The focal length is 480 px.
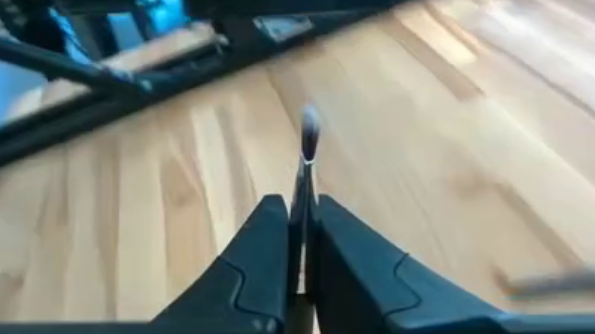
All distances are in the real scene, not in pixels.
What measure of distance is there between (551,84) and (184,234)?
1.103ft

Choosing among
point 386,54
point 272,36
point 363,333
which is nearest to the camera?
point 363,333

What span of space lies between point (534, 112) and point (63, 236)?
1.411 feet

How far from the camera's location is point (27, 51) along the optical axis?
0.499 metres

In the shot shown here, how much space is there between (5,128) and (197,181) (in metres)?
0.321

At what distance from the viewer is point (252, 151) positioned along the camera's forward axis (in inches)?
18.28

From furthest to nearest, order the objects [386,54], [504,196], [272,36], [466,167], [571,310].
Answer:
1. [272,36]
2. [386,54]
3. [466,167]
4. [504,196]
5. [571,310]

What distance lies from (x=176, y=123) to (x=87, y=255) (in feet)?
0.591

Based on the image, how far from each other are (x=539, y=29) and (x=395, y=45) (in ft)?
0.450

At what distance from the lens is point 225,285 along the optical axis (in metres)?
0.067

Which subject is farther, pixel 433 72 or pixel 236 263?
pixel 433 72

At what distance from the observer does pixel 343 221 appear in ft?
0.301

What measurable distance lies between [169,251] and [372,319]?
1.171 feet

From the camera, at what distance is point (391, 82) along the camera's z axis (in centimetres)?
48.5

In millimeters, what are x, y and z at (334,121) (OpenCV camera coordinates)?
(34, -44, 466)

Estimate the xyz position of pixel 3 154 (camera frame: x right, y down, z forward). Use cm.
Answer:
(-35.7, -1.5, 56.2)

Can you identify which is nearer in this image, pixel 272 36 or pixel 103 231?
pixel 103 231

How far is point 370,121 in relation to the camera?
0.452 metres

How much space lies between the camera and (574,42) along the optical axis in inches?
17.97

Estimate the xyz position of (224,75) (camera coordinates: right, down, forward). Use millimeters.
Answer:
(-90, -112, 582)

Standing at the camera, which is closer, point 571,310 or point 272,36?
point 571,310

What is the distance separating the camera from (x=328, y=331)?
0.292ft

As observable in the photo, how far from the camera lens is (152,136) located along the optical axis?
1.740ft
